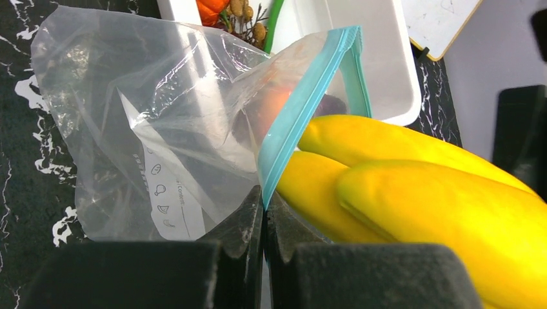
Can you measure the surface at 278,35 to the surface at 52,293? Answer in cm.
46.8
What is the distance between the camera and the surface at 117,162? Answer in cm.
30.9
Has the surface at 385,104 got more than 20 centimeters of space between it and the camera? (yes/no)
yes
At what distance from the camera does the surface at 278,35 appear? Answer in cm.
44.7
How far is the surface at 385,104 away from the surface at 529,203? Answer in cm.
33.7
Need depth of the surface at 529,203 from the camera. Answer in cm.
10.1
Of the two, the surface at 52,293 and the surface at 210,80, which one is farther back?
surface at 210,80
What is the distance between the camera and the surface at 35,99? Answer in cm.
28.7
